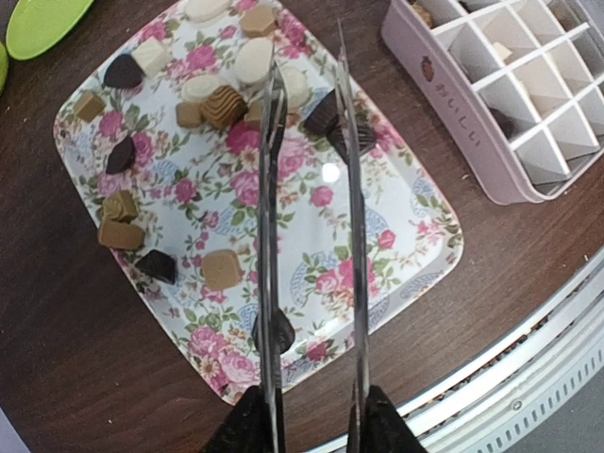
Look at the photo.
Relative to the hand, does the white chocolate at (149,56) fall on the left or right? Tell me briefly.
Left, as far as I can tell.

In the gripper frame, how far must I translate up or down so I'm aligned with the white chocolate at (149,56) (metres)? Tell me briefly.
Nudge it 0.132 m up.

I want to know the distance between the gripper fingertips and the ribbed tan chocolate at (223,109). [metres] Tell me briefly.
0.176 m from the fingertips.

